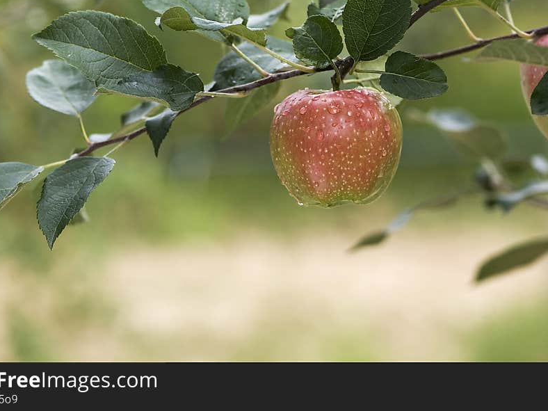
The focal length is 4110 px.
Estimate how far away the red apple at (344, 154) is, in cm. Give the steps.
Endpoints: (269, 145), (402, 145)
True size ≈ 6.8 cm
Apparent size = 402 - 269 = 133 px
Distance = focal length * true size / apparent size = 4110 * 6.8 / 133 = 210.1 cm
